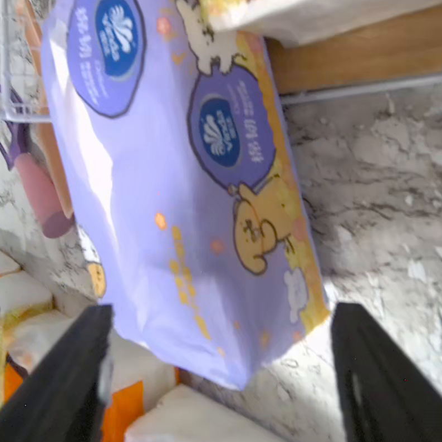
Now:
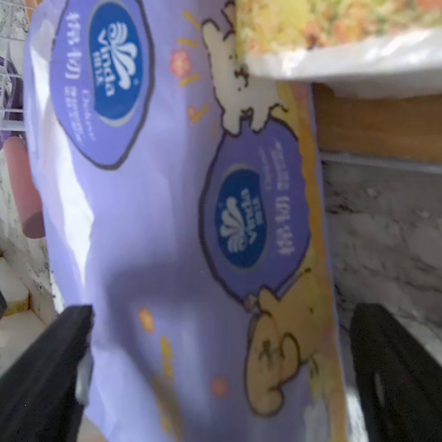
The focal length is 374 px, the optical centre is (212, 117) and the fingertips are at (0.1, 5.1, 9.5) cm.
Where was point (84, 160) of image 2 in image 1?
[100, 117]
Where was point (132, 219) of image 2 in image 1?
[141, 148]
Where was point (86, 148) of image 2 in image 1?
[101, 106]
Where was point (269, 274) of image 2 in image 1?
[245, 174]
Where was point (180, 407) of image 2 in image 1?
[191, 275]
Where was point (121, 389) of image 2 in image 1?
[147, 288]
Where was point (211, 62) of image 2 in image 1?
[185, 25]
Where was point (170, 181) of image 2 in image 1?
[164, 106]
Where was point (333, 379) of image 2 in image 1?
[307, 258]
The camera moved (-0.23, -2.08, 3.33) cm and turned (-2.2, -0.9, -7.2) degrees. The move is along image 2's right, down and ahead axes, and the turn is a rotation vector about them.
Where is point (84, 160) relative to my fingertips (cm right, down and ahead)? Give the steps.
Match in image 1: (100, 117)
Lens distortion: small
Corrected for the turn = (100, 117) rotated by (2.2, 0.9, 7.2) degrees = (108, 89)
Parallax in y = 89 - 160 = -71 px
Pixels from centre = 89 - 117 = -28 px
Depth = (focal length * move down - pixels from centre * move ahead) / parallax = (374 * (-2.08) - (-28) * 3.33) / (-71) = (-777.92 - (-93.24)) / (-71) = -684.68 / (-71) = 9.6 cm
Right of the camera = (x - centre x) * depth / focal length = (84 - 212) * 9.6 / 374 = -3.3 cm
Down from the camera = (y - centre y) * depth / focal length = (160 - 117) * 9.6 / 374 = 1.1 cm
From the fingertips = (right, down, depth) - fingertips = (-3.3, 1.1, 9.6) - (0.1, 5.1, 9.5) = (-3.4, -4.0, 0.1) cm
Between the fingers? no
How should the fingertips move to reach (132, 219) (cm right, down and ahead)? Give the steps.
Match in image 1: (141, 148)
Lens distortion: small
Corrected for the turn = (141, 148) rotated by (2.2, 0.9, 7.2) degrees = (145, 125)
Parallax in y = 125 - 219 = -94 px
Pixels from centre = 125 - 117 = 8 px
Depth = (focal length * move down - pixels from centre * move ahead) / parallax = (374 * (-2.08) - 8 * 3.33) / (-94) = (-777.92 - 26.64) / (-94) = -804.56 / (-94) = 8.6 cm
Right of the camera = (x - centre x) * depth / focal length = (132 - 212) * 8.6 / 374 = -1.8 cm
Down from the camera = (y - centre y) * depth / focal length = (219 - 117) * 8.6 / 374 = 2.3 cm
From the fingertips = (right, down, depth) - fingertips = (-1.8, 2.3, 8.6) - (0.1, 5.1, 9.5) = (-1.9, -2.8, -0.9) cm
Between the fingers? no
